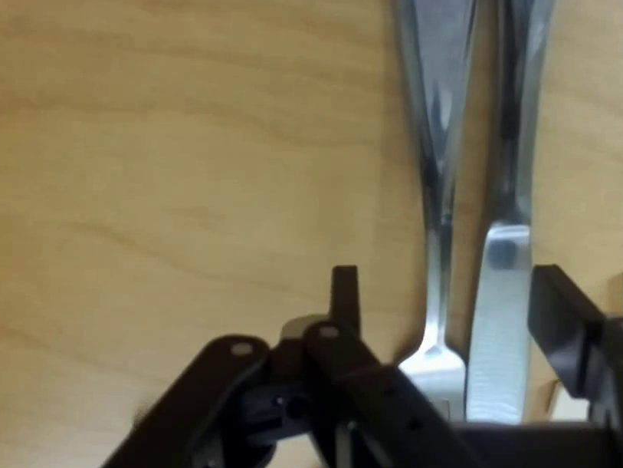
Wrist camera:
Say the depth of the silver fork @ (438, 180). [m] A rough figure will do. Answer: Around 0.16 m.
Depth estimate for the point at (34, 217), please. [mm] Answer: Around 170 mm.
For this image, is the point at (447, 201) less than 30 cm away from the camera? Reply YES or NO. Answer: YES.
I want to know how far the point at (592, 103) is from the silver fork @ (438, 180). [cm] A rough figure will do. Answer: Around 5 cm.
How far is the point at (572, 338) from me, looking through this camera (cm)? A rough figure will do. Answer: Around 13 cm.
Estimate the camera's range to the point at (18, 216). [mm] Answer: Around 170 mm.
